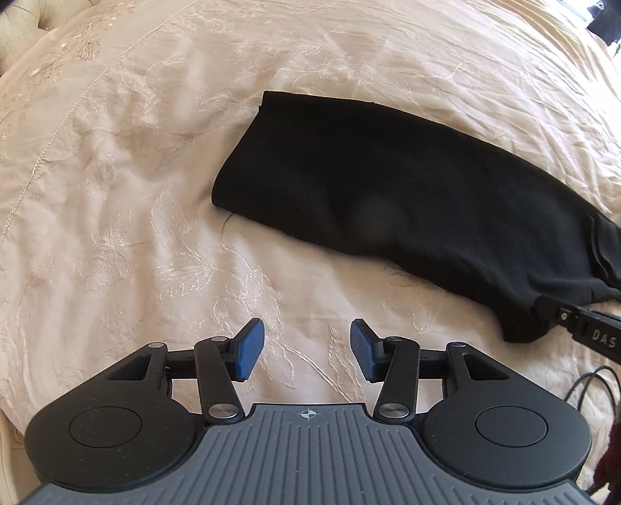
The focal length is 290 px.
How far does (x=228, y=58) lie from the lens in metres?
0.316

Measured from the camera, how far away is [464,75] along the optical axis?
324mm

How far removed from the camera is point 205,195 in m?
0.251

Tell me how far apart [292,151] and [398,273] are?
0.144m

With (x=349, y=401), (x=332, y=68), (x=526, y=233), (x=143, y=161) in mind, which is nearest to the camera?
(x=349, y=401)

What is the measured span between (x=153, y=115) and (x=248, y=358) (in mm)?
314

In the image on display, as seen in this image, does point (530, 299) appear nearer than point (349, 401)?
No

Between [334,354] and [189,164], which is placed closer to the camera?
[334,354]

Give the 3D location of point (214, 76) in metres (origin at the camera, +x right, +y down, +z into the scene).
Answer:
(-0.120, -0.233, 0.301)

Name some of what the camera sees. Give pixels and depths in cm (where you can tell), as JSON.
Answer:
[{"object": "black cable", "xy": [592, 375]}, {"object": "cream bedspread", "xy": [116, 194], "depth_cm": 24.6}]

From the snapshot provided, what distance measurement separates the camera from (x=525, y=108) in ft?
1.002

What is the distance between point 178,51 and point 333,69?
0.777ft

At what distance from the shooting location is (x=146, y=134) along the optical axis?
0.886 feet

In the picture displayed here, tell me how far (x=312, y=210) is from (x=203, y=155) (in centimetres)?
13.2

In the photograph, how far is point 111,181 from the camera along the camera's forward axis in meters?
0.251

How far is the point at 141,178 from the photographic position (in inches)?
10.05

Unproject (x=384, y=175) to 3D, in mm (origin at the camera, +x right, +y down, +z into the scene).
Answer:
(68, -74, 245)

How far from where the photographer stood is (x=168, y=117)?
276 millimetres
